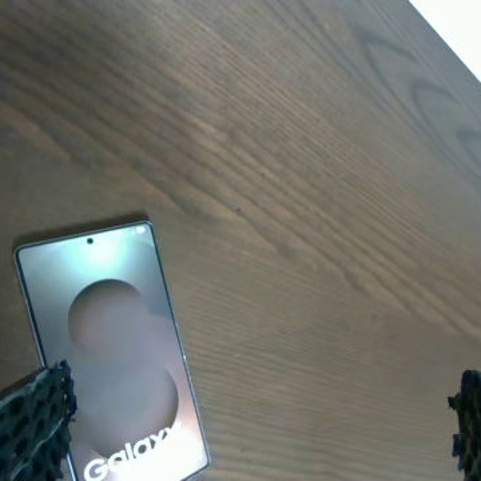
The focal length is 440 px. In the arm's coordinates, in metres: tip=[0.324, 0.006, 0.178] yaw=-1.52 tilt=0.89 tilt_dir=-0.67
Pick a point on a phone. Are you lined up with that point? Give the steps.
Phone: at (91, 275)
Spot straight below the gripper: (60, 345)
Error right in the picture ≈ 0.013 m
Error up in the picture ≈ 0.038 m
Picture right, in the arm's axes = (cos(yaw), sin(yaw)) = (cos(-1.52), sin(-1.52)) = (0.051, -0.999)
Picture up, in the arm's axes = (-sin(yaw), cos(yaw)) = (0.999, 0.051)
Move = error right × picture right + error up × picture up = 0.013 × (0.051, -0.999) + 0.038 × (0.999, 0.051) = (0.039, -0.011) m
Target = tip + move = (0.324, 0.006) + (0.039, -0.011) = (0.363, -0.005) m
Distance to move = √(0.039² + (-0.011)²) = 0.041 m
Lined up (within 0.02 m)? 0.041 ≥ 0.02, so no
